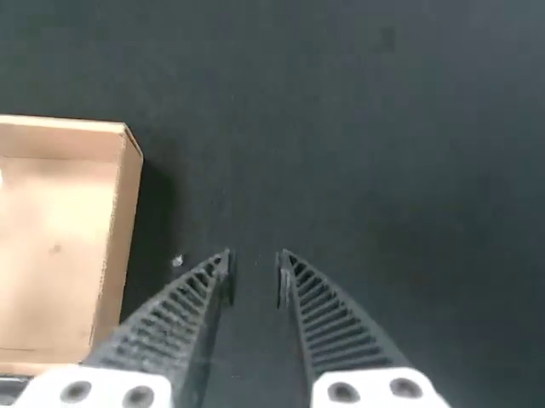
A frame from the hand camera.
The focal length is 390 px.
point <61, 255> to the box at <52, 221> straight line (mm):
26
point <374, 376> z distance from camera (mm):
77
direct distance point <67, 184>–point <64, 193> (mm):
7
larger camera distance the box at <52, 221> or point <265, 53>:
point <265, 53>
